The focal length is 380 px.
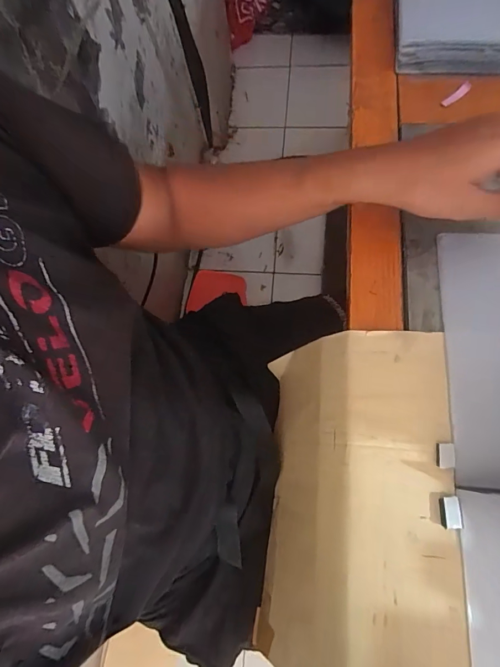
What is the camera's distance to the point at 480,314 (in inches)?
14.22

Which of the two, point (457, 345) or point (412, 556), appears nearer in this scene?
point (412, 556)

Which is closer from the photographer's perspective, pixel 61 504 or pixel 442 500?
pixel 61 504

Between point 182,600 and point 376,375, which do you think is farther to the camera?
point 182,600

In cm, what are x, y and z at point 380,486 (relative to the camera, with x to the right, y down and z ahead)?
(10.8, 12.7, 31.2)

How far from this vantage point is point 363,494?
12.25 inches

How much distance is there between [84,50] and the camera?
0.639 metres

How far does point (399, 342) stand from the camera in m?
0.344

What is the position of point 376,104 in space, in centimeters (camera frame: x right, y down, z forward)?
(15.0, -27.3, 44.8)

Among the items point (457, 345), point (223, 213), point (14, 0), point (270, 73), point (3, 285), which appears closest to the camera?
point (3, 285)

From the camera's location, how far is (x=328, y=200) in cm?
34.3

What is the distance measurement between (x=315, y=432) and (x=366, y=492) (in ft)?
0.235

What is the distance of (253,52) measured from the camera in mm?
1586

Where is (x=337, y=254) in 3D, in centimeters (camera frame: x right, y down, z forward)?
(29.5, -26.7, 126.7)

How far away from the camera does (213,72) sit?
1.252 metres

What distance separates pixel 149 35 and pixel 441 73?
0.766 m

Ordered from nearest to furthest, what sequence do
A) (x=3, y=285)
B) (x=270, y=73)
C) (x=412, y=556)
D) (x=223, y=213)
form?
(x=3, y=285)
(x=412, y=556)
(x=223, y=213)
(x=270, y=73)

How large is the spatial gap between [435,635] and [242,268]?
111.8 cm

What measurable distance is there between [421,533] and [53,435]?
0.282 meters

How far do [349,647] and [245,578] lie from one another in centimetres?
14.0

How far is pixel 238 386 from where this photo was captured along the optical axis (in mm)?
432

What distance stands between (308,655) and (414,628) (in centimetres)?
9.8

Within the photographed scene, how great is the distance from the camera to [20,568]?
0.685 feet
